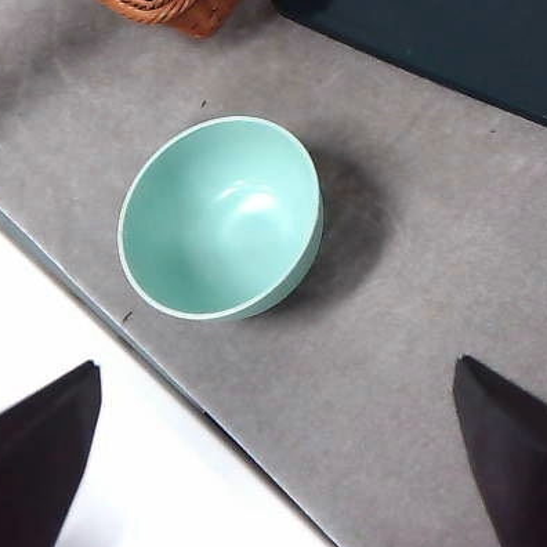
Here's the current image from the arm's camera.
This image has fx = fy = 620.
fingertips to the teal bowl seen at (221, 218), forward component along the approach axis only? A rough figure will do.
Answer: Close to 26 cm.
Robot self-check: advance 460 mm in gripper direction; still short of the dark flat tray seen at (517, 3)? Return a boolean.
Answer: false
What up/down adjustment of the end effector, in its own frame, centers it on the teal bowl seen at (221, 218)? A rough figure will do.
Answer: In gripper coordinates, the vertical correction needed to align with the teal bowl seen at (221, 218) is 6 cm down.
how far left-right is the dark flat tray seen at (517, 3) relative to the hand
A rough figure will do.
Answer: Best guess: 14 cm right.
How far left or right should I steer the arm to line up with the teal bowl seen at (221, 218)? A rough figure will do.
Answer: Roughly 4 cm left for the teal bowl seen at (221, 218).
